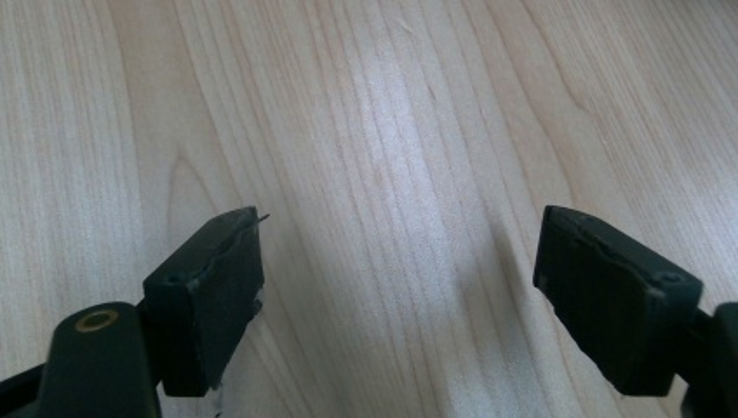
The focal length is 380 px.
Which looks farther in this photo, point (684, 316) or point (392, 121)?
point (392, 121)

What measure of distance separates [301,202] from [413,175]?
3.6 cm

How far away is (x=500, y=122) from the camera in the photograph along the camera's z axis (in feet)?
0.415

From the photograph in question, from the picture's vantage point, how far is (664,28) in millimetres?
138

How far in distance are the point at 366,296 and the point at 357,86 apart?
68mm

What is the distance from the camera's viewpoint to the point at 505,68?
13.0 cm

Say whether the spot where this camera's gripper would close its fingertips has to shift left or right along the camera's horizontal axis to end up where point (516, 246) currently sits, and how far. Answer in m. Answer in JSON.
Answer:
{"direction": "right", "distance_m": 0.038}

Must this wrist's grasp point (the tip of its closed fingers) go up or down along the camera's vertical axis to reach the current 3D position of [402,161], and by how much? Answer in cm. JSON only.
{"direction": "up", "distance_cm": 2.4}

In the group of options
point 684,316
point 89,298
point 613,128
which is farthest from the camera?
point 613,128

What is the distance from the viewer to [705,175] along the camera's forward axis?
127 millimetres

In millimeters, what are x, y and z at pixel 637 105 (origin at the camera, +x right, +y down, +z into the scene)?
(95, -37, 131)

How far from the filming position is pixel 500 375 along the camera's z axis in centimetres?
11.1

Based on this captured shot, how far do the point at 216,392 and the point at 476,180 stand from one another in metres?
0.100

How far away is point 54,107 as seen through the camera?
0.118 meters

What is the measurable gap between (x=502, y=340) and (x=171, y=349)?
0.089 metres

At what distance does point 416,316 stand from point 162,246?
7.9 centimetres

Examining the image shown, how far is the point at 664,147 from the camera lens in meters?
0.129

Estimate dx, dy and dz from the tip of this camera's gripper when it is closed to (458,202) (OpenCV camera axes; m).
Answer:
(0.020, -0.010, 0.008)

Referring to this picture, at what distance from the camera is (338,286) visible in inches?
4.45

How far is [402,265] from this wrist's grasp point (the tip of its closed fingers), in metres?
0.009

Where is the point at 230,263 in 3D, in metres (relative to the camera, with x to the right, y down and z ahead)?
(-0.028, 0.011, 0.078)

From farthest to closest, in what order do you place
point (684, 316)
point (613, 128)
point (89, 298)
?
point (613, 128)
point (89, 298)
point (684, 316)

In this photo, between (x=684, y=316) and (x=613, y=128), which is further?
(x=613, y=128)

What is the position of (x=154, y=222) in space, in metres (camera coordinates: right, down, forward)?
(-0.064, 0.004, 0.113)

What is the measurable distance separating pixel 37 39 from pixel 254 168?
0.083 metres

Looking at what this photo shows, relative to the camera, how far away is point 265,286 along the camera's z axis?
0.367 ft
